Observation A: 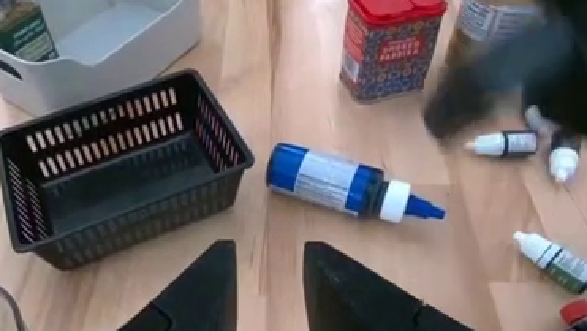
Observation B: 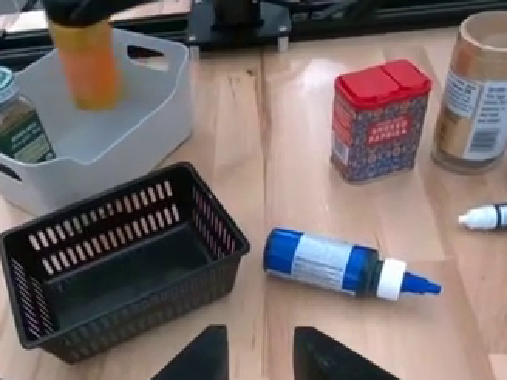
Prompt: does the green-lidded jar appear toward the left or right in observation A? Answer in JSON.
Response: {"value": "left"}

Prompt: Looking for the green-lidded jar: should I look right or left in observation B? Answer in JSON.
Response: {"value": "left"}

